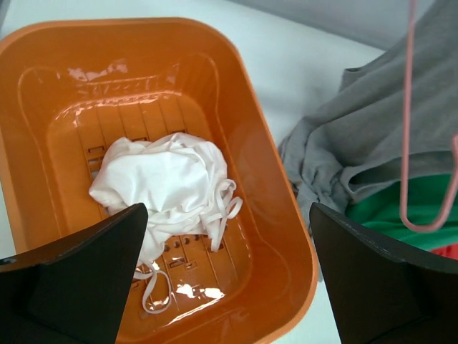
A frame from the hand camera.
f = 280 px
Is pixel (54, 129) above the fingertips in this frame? yes
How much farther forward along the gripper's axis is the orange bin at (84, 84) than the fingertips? 26.1 cm
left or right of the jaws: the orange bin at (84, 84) left
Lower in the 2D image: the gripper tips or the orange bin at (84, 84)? the gripper tips
